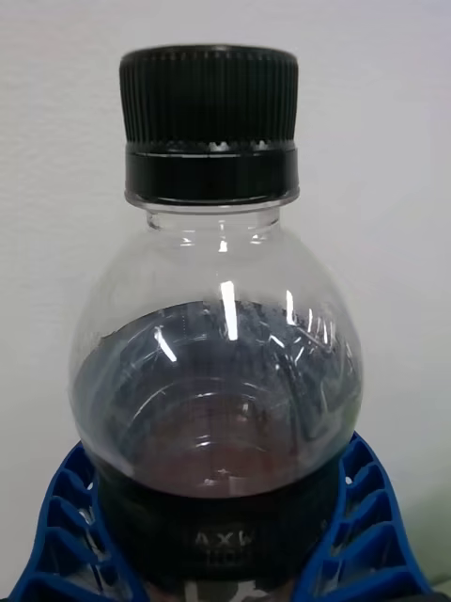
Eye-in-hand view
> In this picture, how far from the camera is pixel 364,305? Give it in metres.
about 0.221m
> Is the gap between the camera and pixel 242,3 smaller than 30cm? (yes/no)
yes
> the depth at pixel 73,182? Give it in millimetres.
about 173mm
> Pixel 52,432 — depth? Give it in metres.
about 0.218m
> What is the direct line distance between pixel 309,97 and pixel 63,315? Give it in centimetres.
about 16.7cm
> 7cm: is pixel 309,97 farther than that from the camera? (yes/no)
yes
